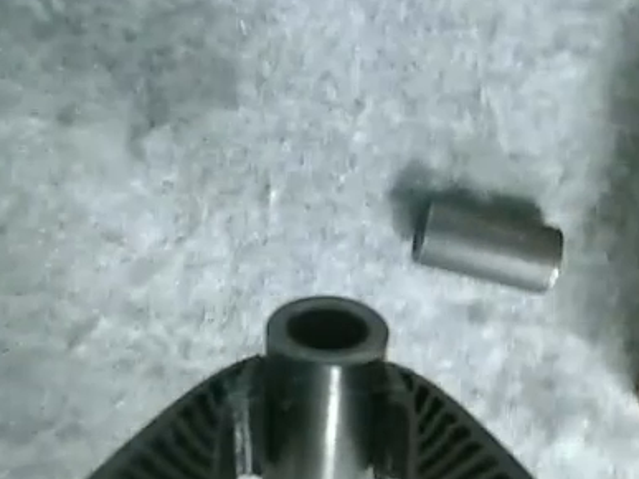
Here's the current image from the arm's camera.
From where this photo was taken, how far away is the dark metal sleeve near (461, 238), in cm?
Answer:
Its depth is about 18 cm.
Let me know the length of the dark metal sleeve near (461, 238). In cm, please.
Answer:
About 4 cm.
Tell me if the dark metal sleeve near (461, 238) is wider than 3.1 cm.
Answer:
no
